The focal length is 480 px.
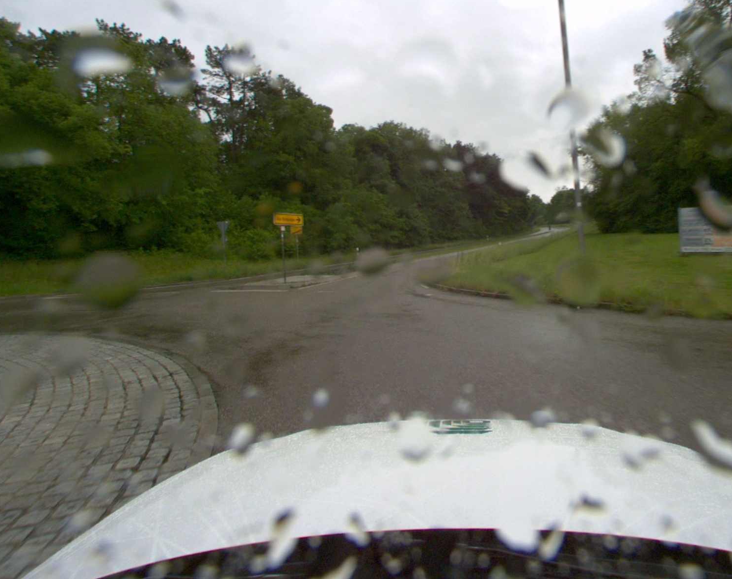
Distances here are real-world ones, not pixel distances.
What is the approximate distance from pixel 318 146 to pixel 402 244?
16.5 meters

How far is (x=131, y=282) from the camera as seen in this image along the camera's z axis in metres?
23.3

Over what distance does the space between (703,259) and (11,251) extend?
35.0 meters

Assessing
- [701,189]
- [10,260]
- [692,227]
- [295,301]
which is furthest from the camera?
[701,189]

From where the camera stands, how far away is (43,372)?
732cm

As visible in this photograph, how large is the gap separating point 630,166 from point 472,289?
139ft

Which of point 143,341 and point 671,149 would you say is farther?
point 671,149

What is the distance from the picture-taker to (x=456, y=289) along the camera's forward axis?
14126mm

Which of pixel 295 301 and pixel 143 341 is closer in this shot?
pixel 143 341

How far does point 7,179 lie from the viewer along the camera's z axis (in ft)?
75.0

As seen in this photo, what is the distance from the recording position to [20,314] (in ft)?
50.1

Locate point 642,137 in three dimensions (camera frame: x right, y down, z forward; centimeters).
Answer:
(2893, -1551, 4428)

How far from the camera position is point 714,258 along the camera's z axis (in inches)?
607

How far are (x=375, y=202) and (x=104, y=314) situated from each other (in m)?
39.5

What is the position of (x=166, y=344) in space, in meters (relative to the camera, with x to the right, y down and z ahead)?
(-3.26, 0.87, 8.93)

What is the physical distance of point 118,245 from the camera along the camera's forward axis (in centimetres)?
3460

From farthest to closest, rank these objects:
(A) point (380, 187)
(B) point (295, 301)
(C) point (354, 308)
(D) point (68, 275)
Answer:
1. (A) point (380, 187)
2. (D) point (68, 275)
3. (B) point (295, 301)
4. (C) point (354, 308)

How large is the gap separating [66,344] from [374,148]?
207 ft

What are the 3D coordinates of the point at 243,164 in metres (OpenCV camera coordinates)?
(-11.72, -12.36, 48.95)

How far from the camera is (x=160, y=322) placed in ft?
38.6

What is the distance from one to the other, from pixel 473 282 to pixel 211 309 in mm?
7206

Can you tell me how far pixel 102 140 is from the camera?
2424 centimetres

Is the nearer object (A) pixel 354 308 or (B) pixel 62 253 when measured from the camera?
(A) pixel 354 308
